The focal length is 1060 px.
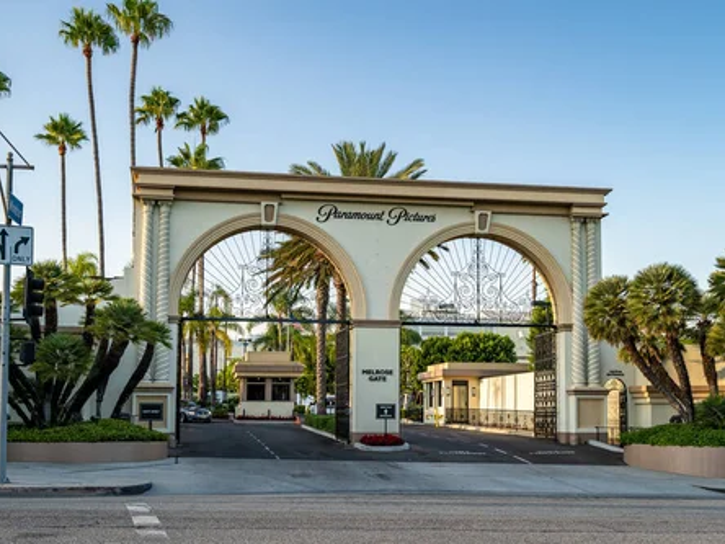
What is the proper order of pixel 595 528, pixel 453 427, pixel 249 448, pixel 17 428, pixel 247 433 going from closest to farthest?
pixel 595 528 < pixel 17 428 < pixel 249 448 < pixel 247 433 < pixel 453 427

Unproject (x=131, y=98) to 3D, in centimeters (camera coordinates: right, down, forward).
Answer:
(-1234, -924, 5687)

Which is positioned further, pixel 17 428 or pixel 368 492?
pixel 17 428

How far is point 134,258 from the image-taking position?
35.3 m

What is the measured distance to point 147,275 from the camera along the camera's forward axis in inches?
1365

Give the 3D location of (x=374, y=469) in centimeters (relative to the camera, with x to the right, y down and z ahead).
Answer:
(32, 519, 2781)

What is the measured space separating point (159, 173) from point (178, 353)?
19.5 ft

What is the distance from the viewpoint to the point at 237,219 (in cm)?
3554

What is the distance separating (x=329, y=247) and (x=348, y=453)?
23.5 ft

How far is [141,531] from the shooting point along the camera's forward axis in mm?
13462

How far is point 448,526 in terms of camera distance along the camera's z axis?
15001 millimetres

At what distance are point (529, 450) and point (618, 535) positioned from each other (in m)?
20.7

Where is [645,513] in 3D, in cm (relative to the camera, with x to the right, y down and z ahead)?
(474, 404, 1764)

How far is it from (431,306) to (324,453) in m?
8.18

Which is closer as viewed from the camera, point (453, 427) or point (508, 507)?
point (508, 507)

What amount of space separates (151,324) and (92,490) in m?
9.83

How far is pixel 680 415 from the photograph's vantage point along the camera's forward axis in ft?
105

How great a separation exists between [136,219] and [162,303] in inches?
118

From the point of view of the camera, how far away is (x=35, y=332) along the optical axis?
26.6 m

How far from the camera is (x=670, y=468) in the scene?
29.4 m

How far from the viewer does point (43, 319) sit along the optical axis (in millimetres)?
34953

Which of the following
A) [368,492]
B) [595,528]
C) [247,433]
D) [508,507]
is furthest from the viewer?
[247,433]
